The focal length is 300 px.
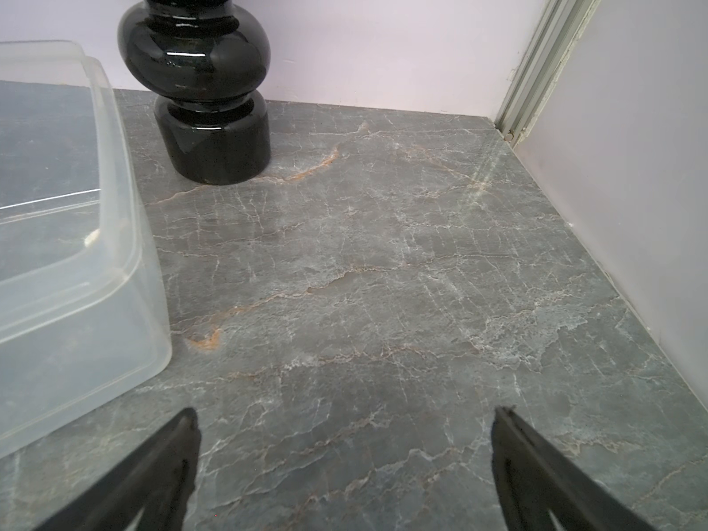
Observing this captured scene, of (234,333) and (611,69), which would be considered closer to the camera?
(234,333)

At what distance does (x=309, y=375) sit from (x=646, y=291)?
29.0cm

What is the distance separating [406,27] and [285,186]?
23.3cm

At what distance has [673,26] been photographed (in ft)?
0.860

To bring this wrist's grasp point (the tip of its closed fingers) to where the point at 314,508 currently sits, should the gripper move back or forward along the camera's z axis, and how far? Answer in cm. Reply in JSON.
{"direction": "forward", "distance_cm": 4.1}

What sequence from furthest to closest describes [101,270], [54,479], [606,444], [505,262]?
1. [505,262]
2. [606,444]
3. [54,479]
4. [101,270]

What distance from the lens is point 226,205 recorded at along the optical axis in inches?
9.64

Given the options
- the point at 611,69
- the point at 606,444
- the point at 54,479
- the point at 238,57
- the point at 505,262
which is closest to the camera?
the point at 54,479

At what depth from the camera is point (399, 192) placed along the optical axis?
0.288 m

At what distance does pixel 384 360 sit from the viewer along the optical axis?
0.185 m

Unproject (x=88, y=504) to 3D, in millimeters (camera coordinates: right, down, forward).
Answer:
(-55, 46, 60)

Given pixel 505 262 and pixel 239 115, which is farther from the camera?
pixel 505 262

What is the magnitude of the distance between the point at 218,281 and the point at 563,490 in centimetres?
19.6

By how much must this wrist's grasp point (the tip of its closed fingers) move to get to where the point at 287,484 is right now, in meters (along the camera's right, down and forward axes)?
(-0.028, 0.047, 0.045)

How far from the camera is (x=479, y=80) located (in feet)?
1.298

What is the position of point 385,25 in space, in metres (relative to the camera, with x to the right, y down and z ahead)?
(0.034, -0.252, 0.331)

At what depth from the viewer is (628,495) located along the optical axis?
0.532ft

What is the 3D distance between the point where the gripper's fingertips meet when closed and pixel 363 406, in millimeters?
75

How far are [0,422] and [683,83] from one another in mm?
481

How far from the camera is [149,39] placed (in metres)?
0.182

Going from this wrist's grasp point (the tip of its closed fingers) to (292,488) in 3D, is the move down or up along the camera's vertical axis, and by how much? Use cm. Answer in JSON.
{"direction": "down", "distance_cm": 4.9}

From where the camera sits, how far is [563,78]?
0.358m

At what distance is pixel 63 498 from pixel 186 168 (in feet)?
0.689

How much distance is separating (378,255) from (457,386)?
0.334ft

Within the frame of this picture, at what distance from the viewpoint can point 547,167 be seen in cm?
37.2

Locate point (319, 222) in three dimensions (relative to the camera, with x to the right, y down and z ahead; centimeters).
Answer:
(-2.9, -3.4, 24.9)

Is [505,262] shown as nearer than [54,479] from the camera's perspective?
No
